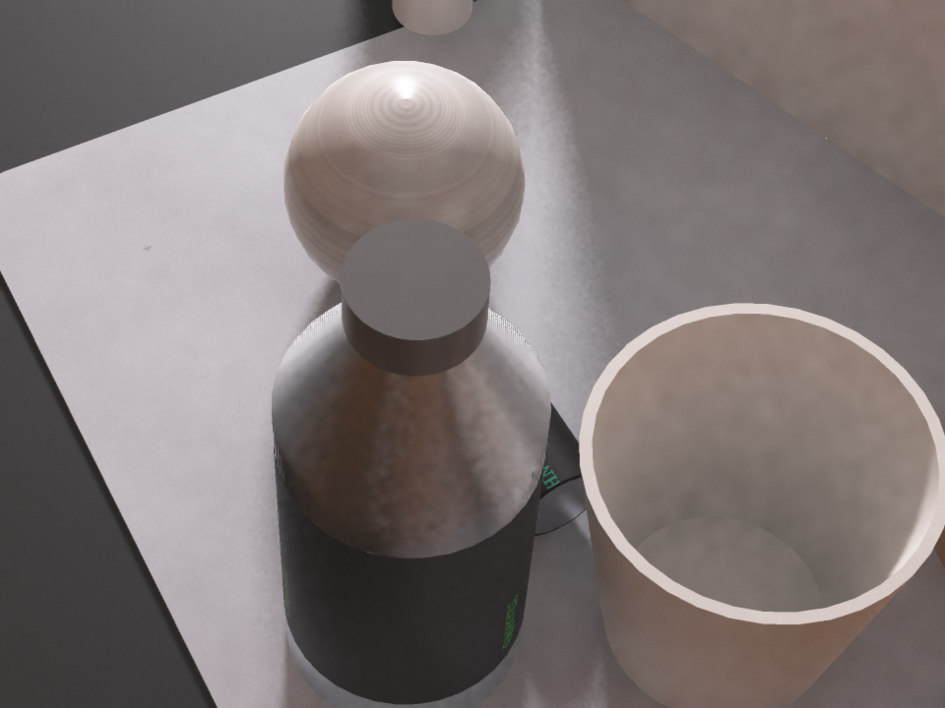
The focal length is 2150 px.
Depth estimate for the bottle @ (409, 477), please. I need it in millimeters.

447 mm

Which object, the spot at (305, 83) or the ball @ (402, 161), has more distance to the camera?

the spot at (305, 83)

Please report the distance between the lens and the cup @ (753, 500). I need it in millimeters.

566 mm

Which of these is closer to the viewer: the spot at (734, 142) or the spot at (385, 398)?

the spot at (385, 398)

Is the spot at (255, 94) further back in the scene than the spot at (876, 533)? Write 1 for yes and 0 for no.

1

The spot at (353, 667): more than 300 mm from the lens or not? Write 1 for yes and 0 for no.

1

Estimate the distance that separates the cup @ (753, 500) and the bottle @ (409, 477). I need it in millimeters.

148 mm

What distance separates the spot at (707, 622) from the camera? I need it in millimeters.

479 mm

